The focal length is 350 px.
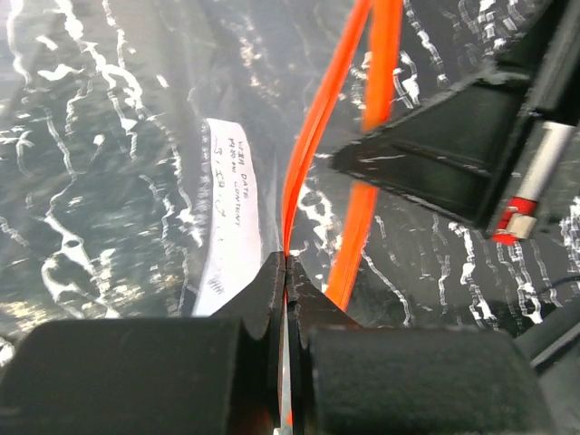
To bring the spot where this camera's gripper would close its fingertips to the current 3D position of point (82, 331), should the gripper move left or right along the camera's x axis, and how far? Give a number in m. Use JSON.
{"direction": "left", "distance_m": 0.018}

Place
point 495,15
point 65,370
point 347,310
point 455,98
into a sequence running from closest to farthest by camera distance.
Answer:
1. point 65,370
2. point 455,98
3. point 347,310
4. point 495,15

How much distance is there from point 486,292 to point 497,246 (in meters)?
0.048

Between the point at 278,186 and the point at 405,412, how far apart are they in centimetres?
23.4

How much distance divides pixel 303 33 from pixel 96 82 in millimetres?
166

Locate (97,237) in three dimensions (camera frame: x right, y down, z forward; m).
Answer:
(-0.115, 0.010, 0.208)

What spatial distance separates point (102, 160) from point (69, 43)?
7.9 centimetres

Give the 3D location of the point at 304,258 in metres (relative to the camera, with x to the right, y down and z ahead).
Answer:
(0.010, 0.027, 0.257)

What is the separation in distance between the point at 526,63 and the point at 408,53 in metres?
0.229

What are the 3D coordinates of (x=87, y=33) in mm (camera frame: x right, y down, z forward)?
(-133, -122, 227)

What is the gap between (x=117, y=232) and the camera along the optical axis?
21.3 centimetres

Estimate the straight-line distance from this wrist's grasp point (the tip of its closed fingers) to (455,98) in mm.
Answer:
102

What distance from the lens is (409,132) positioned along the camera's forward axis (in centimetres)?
16.6

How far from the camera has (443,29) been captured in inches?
14.40

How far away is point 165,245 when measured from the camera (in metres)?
0.222

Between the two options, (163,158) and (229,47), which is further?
(229,47)

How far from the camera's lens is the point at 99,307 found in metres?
0.201

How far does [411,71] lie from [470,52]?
0.096m

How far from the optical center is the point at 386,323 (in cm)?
27.3

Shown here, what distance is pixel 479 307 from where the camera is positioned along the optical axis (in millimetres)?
313

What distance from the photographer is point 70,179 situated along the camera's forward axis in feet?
0.682

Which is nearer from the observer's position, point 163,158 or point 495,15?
point 163,158

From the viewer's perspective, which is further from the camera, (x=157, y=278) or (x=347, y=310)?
(x=347, y=310)

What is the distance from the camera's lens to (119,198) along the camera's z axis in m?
0.216

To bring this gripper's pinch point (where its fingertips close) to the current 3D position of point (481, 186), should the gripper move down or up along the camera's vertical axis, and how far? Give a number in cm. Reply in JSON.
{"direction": "up", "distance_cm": 3.5}

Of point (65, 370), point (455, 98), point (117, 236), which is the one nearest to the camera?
point (65, 370)

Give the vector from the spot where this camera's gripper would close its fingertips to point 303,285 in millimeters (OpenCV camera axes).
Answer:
(6, 1, -39)
